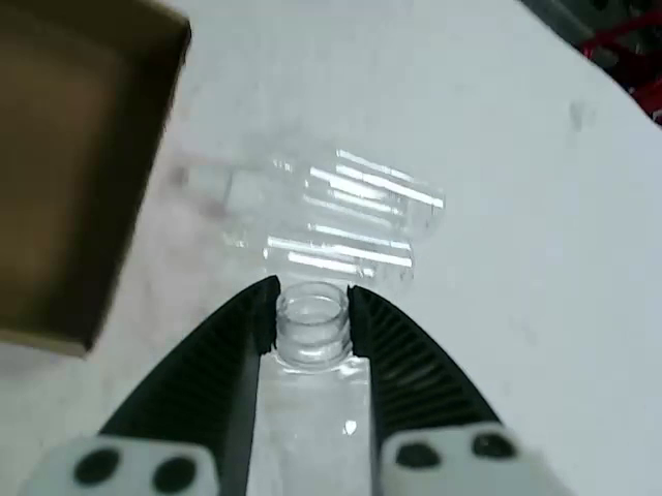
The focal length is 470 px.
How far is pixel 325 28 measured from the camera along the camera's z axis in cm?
32.8

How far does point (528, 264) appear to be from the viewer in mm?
382

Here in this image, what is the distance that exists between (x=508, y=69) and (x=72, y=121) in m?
0.341

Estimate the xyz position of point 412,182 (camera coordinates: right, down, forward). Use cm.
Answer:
(5.2, -4.9, 34.2)

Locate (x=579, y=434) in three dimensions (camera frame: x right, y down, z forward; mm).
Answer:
(190, 148, 373)

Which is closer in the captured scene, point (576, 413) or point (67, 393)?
point (67, 393)

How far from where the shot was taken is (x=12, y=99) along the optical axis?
23.6 cm

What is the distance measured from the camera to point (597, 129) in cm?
45.4

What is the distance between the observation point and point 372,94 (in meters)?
0.338

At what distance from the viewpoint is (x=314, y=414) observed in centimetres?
28.1

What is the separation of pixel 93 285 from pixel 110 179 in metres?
0.057

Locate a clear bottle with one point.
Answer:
(313, 326)

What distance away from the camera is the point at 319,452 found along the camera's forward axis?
27.8 centimetres

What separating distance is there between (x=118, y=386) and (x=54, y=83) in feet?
0.532

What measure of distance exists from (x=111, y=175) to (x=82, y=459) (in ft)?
0.683

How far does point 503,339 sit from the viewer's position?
1.168ft

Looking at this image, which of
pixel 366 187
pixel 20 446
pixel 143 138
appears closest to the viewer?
pixel 20 446

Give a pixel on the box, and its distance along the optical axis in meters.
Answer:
(72, 176), 0.243 meters

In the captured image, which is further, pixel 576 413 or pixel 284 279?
pixel 576 413
